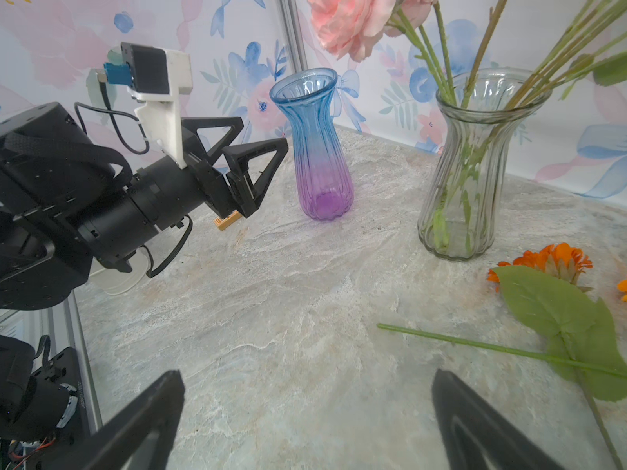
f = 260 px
In pixel coordinates where y counts downward from the top row, which of the green stem @ 481,345 or the sunflower @ 555,260 has the smaller y value?
the sunflower
Is the sunflower @ 555,260 closer to the image's right edge than to its left edge?
yes
